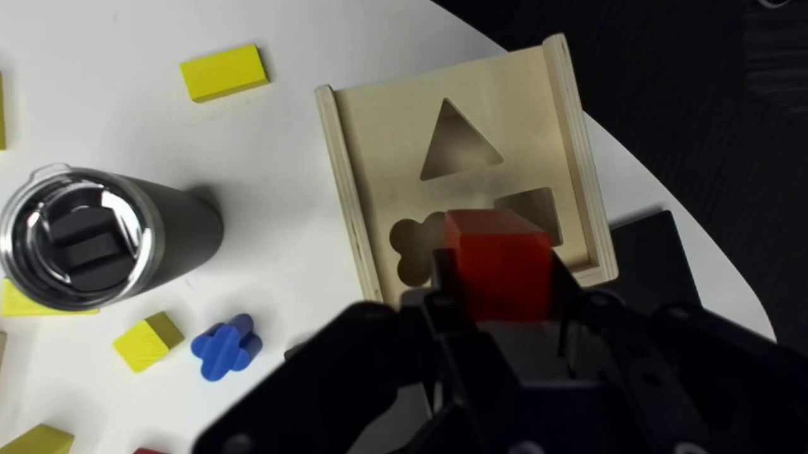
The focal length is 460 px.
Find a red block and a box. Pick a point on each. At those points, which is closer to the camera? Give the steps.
Red block: pixel (499, 265), depth ≈ 14.5 cm
Box: pixel (435, 197), depth ≈ 25.5 cm
Compare the depths: 14.5 < 25.5
Closer to the camera: red block
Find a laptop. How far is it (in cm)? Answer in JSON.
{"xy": [656, 258], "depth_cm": 39.9}
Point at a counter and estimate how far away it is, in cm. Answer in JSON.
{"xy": [278, 151], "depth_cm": 37.2}
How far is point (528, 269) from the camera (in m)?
0.14
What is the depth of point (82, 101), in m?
0.36
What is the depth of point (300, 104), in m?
0.37
